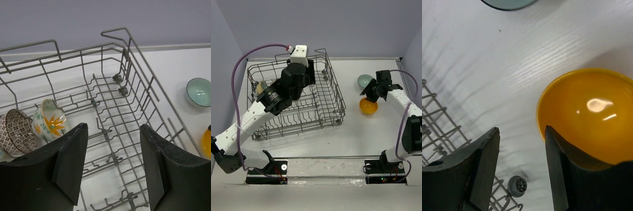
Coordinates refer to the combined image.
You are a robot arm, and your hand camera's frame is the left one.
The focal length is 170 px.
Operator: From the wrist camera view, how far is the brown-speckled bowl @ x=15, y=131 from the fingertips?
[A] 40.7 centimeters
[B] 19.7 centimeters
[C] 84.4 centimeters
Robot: [A]
